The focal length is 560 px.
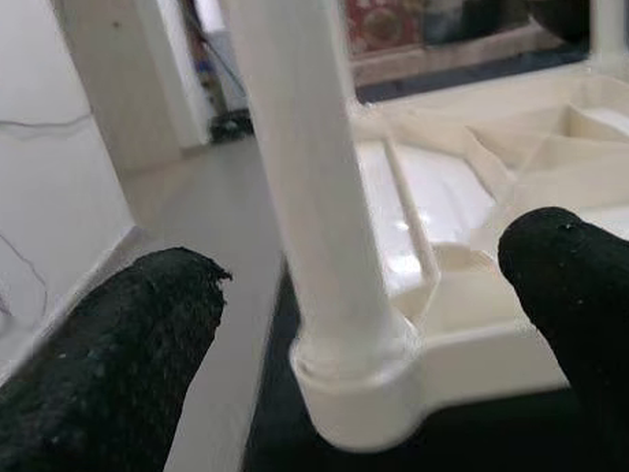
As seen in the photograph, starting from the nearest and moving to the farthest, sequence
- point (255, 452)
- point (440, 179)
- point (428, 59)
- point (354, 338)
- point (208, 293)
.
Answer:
point (208, 293) < point (354, 338) < point (255, 452) < point (440, 179) < point (428, 59)

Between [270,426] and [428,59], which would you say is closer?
[270,426]

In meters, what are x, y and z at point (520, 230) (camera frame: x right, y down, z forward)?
(0.037, -0.001, 0.099)

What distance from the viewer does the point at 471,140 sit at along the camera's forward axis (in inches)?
19.65

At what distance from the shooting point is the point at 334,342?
211 mm

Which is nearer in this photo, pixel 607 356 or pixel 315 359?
pixel 607 356

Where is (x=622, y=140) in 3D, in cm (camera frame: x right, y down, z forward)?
(24.0, -7.4, 41.6)

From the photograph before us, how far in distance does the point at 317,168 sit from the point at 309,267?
3.7 cm

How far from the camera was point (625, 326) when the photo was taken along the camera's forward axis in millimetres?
70

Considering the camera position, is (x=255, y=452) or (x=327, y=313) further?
(x=255, y=452)

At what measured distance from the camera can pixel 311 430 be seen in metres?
0.25

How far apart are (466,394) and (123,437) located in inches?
7.38

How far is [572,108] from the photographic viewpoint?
488mm

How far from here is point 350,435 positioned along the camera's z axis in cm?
22.7

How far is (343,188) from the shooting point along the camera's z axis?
0.602 ft

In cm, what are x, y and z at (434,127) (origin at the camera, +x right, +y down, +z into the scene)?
(12.1, -10.9, 55.1)

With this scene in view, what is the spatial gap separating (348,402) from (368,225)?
0.07 metres

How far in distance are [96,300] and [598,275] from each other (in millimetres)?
71

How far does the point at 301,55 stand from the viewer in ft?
0.54

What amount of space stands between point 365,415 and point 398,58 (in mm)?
1151

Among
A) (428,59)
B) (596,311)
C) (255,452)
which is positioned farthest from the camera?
(428,59)

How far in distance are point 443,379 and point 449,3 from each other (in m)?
1.17

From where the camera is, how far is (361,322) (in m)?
0.21
